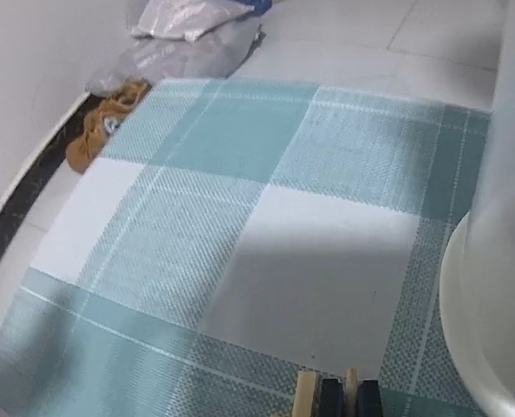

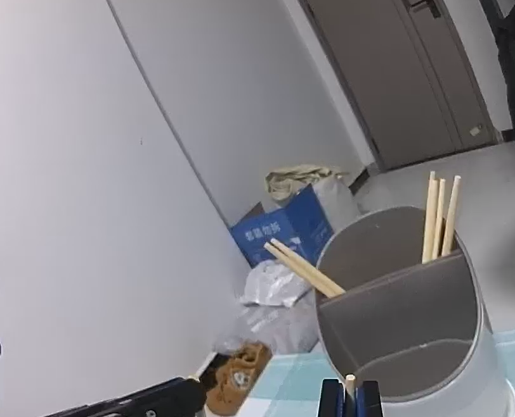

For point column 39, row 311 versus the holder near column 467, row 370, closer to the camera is the holder near column 467, row 370.
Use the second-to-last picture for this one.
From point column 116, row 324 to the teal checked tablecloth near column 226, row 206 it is 6.9 cm.
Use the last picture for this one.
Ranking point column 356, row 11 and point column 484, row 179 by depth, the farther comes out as point column 356, row 11.
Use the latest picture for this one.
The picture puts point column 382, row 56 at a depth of 229.9 cm.
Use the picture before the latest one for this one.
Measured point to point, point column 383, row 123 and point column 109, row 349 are 16.0 cm apart.
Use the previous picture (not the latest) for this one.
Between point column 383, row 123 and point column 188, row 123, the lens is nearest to point column 383, row 123.
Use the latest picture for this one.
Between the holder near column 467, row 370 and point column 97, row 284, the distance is 112.1 cm.
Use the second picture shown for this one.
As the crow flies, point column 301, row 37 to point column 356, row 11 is 40.0 cm.
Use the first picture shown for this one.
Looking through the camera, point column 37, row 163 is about 91.7 cm away.
